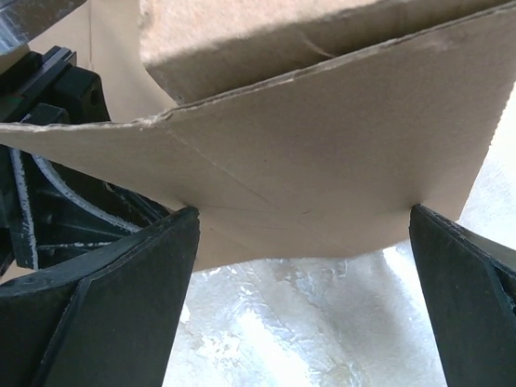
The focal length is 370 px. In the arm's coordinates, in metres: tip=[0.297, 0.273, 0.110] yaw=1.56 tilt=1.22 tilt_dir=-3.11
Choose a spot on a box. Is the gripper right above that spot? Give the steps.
Box: at (337, 74)
Spot straight below the gripper: (301, 213)
Offset right in the picture ≈ 0.018 m
Offset up in the picture ≈ 0.008 m
Picture right, in the arm's axes = (cos(yaw), sin(yaw)) = (cos(1.56), sin(1.56)) = (0.011, 1.000)
Picture up, in the arm's axes = (-sin(yaw), cos(yaw)) = (-1.000, 0.011)
Move = offset right × picture right + offset up × picture up = 0.018 × (0.011, 1.000) + 0.008 × (-1.000, 0.011) = (-0.008, 0.018) m
New position = tip + move = (0.297, 0.273) + (-0.008, 0.018) = (0.289, 0.291) m
Length of the move = √((-0.008)² + 0.018²) = 0.01970 m
Lined up (within 0.02 m)? 0.01970 < 0.02, so yes
